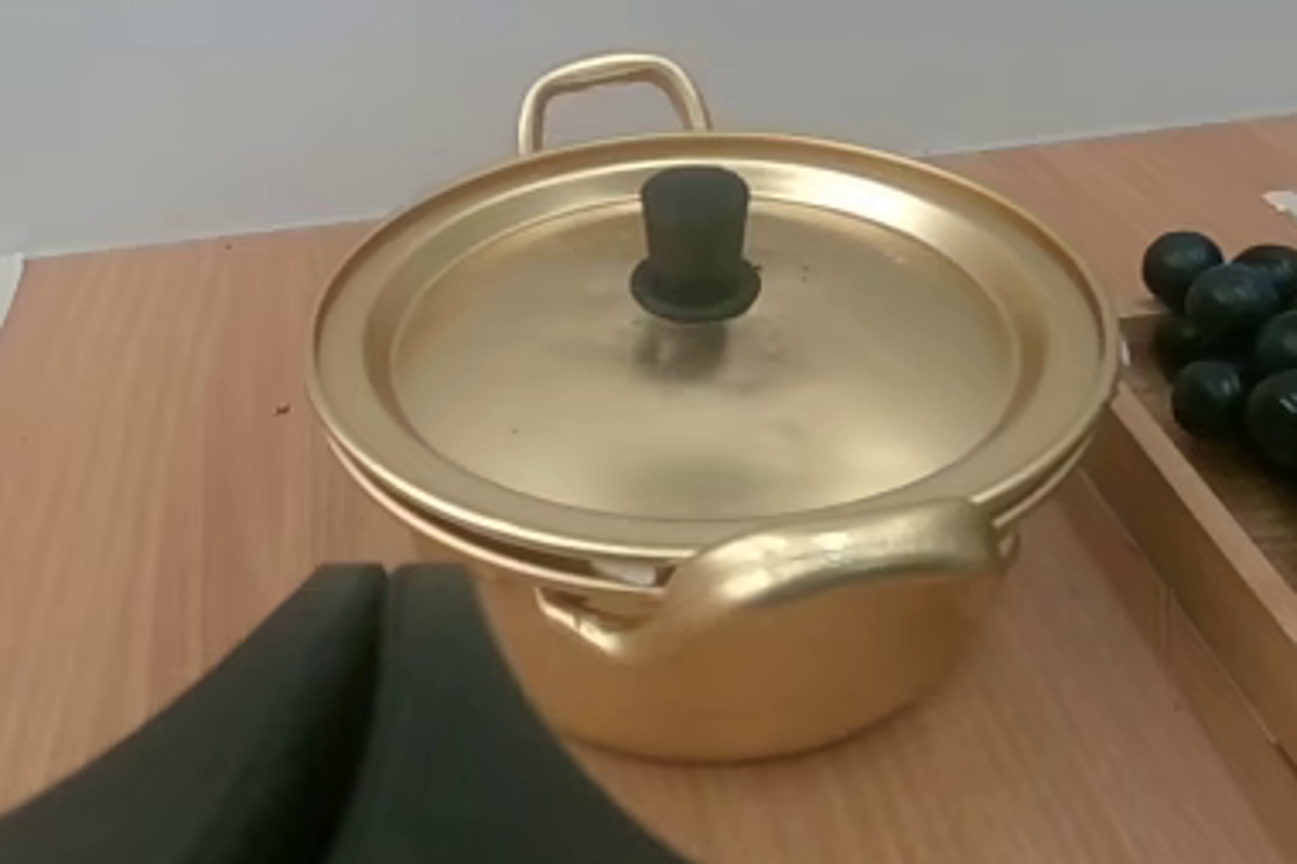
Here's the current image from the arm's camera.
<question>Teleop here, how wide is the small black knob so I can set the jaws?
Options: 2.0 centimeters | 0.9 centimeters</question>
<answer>2.0 centimeters</answer>
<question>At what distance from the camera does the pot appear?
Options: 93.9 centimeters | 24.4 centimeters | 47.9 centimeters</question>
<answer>24.4 centimeters</answer>
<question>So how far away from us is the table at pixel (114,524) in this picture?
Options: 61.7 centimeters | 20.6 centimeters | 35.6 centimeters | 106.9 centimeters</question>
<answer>35.6 centimeters</answer>
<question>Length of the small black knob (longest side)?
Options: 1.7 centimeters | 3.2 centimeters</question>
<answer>3.2 centimeters</answer>
